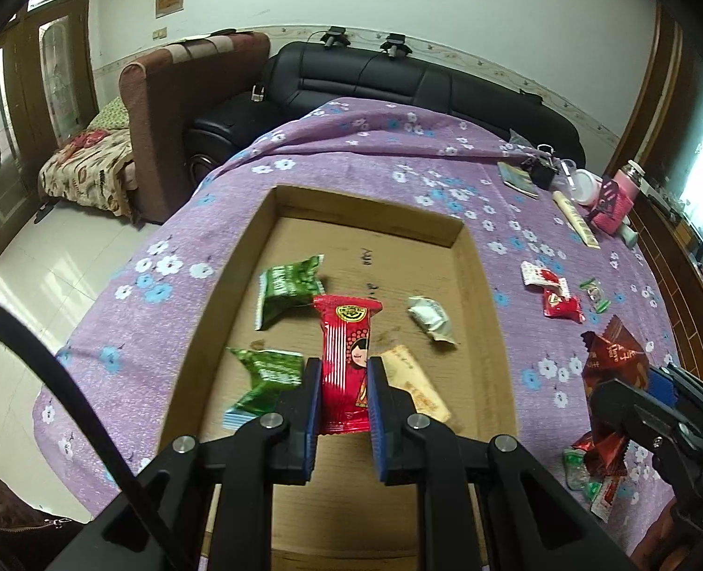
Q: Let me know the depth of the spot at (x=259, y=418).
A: Approx. 0.076 meters
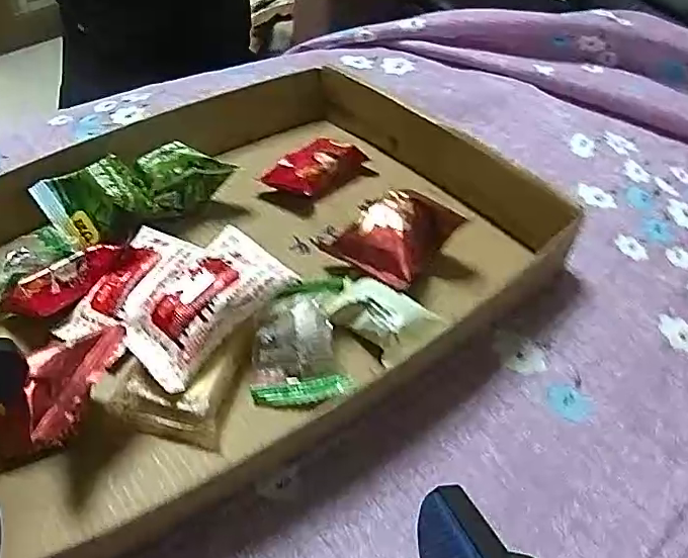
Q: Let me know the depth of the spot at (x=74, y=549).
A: Approx. 0.152 meters
